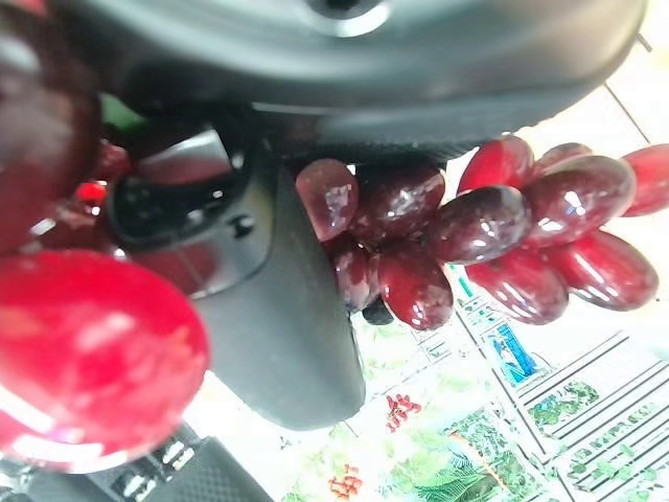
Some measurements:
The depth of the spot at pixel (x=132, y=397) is 2.5 in.
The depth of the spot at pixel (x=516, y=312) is 3.5 in.
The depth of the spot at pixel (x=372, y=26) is 1.8 in.
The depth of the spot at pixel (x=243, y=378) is 3.4 in.
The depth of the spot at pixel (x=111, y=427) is 2.5 in.
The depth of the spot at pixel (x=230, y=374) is 3.3 in.
